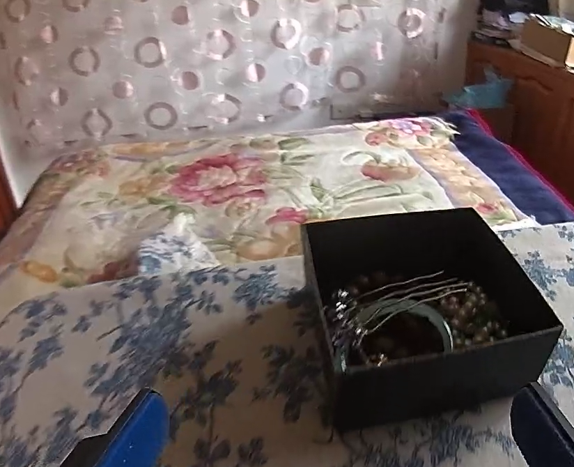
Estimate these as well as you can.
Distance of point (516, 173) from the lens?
107.8 cm
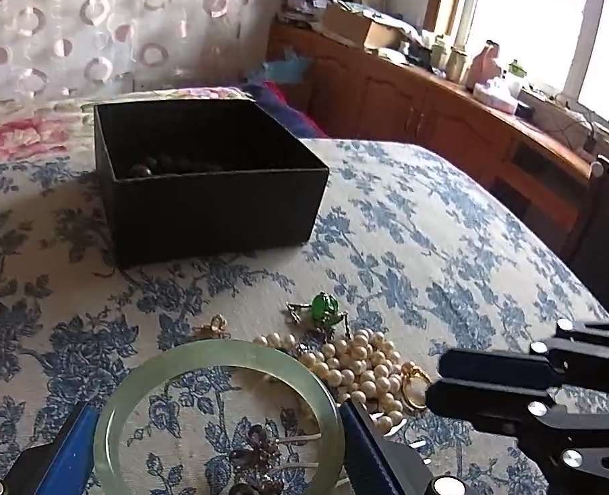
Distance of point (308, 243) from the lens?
28.4 cm
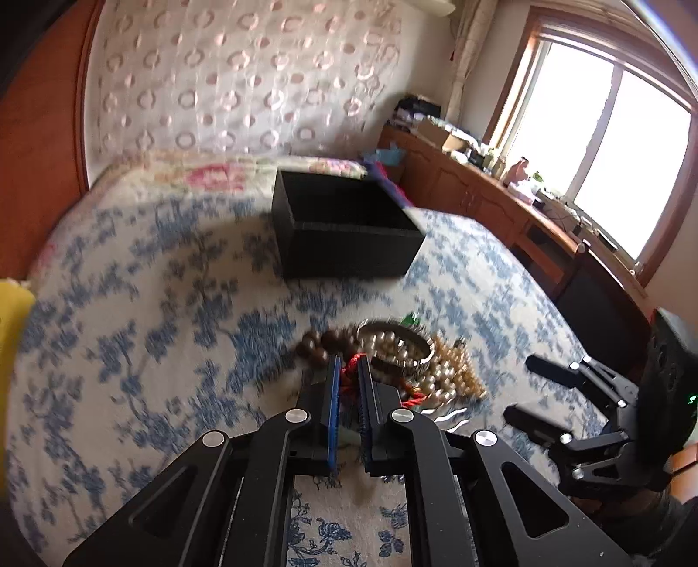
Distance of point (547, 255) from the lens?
103.5 cm
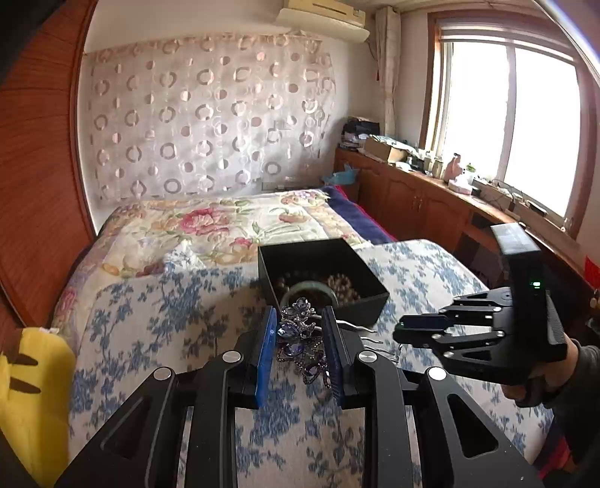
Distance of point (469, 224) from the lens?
107.5 cm
